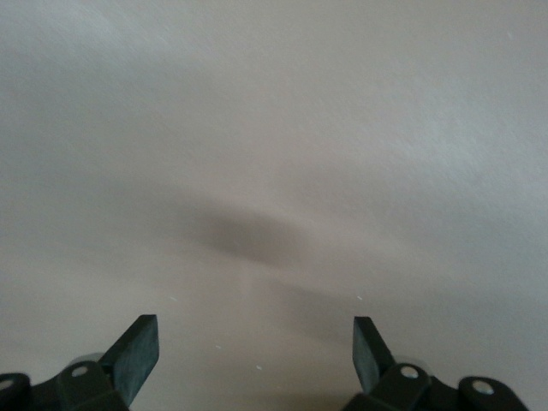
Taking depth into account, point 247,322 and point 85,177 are 5.9 inches apart.
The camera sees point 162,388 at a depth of 10.4 inches.
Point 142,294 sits 9.5 inches from the camera.
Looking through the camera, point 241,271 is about 9.2 inches away.
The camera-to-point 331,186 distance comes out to 8.5 inches.
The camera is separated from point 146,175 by 8.5 inches.
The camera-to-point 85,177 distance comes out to 8.6 inches.
